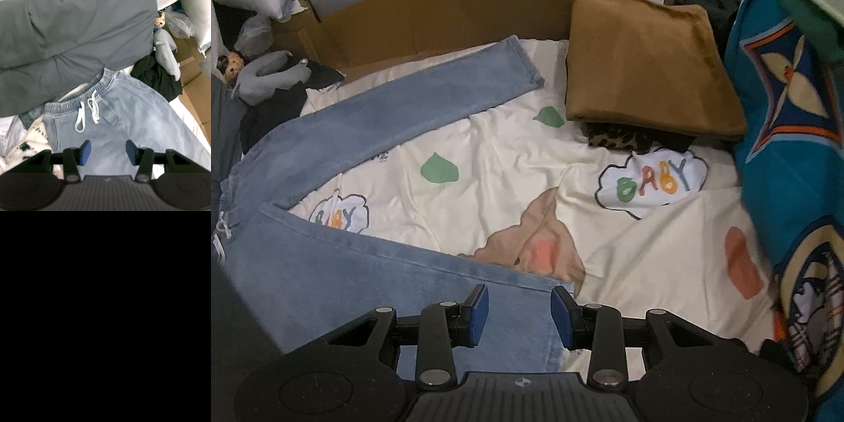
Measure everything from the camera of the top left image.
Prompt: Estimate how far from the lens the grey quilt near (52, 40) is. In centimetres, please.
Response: Approximately 25.0 cm.

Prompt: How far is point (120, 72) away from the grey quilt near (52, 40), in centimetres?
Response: Approximately 32.3 cm.

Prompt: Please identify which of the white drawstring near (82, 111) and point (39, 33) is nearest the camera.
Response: Point (39, 33).

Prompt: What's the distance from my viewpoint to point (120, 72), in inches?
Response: Approximately 19.9 in.

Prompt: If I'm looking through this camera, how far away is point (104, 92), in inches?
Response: Approximately 18.8 in.

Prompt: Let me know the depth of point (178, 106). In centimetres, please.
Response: Approximately 57.3 cm.

